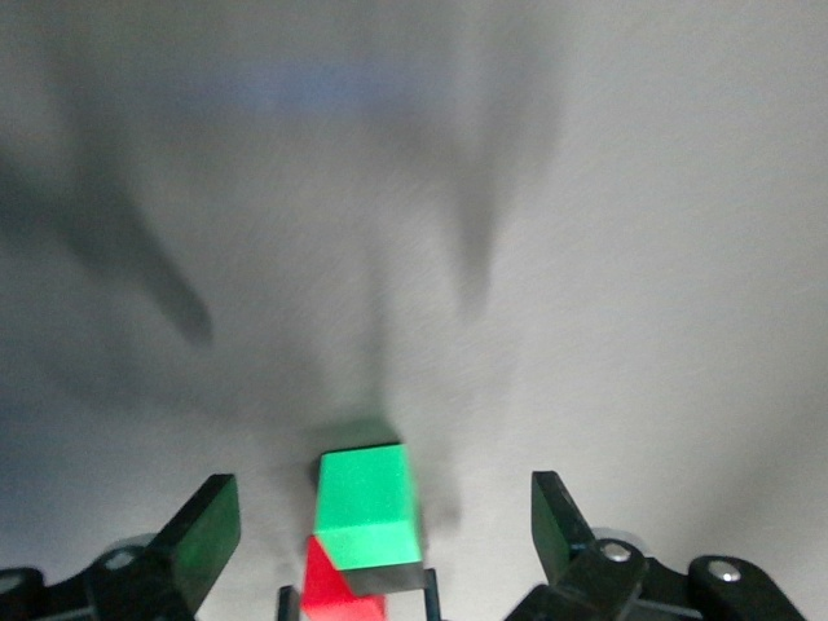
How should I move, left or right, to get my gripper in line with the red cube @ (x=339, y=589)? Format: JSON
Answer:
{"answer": "left"}
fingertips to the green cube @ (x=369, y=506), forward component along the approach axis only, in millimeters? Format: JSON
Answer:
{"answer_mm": 23}
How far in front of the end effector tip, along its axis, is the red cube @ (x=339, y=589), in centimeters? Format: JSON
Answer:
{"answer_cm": 5.6}
